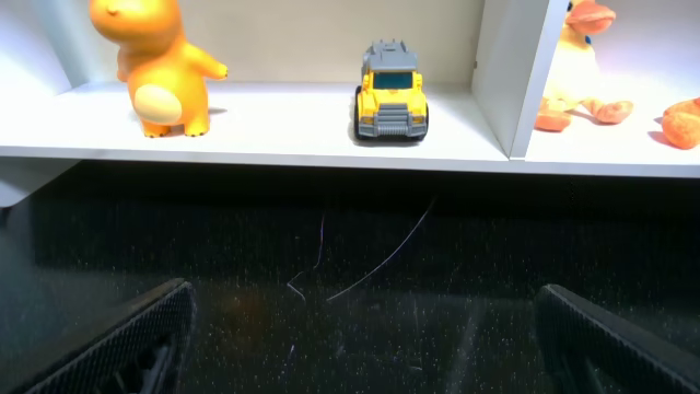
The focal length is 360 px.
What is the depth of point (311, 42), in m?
0.437
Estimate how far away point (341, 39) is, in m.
0.432
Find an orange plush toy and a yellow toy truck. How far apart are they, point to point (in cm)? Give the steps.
Orange plush toy: at (166, 66), depth: about 29.0 cm
Yellow toy truck: at (389, 97), depth: about 28.4 cm
Offset in the image plane: about 18.5 cm
Depth offset = 29.0 - 28.4 = 0.6 cm
Straight-line distance = sqrt(offset in the image plane^2 + depth offset^2) = sqrt(18.5^2 + 0.6^2) = 18.5 cm
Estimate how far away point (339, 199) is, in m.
0.417
